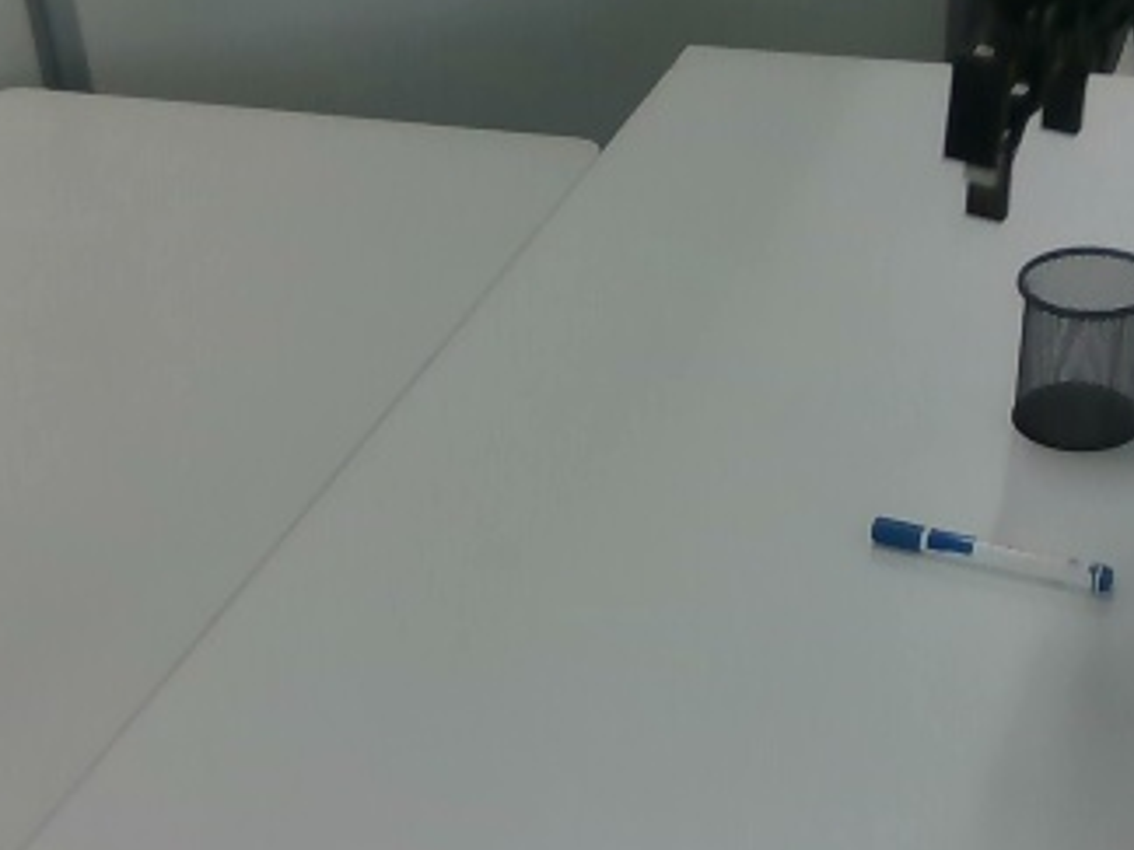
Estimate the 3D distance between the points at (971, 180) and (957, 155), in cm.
2.9
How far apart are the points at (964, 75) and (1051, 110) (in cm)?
13.8
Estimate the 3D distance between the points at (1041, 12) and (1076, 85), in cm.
10.6
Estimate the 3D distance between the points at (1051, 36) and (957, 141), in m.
0.068
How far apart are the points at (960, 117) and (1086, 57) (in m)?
0.109
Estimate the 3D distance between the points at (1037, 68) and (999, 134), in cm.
4.3
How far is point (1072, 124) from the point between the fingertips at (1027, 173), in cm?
4.4
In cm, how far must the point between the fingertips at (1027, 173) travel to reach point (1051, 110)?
4.5
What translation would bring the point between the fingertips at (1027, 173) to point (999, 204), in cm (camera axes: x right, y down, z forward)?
-2.3, 2.4, -3.9
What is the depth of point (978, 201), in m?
1.075
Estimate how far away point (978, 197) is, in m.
1.071
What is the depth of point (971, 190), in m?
1.071
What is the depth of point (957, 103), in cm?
102.5
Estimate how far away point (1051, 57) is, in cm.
103.5
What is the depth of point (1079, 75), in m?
1.111
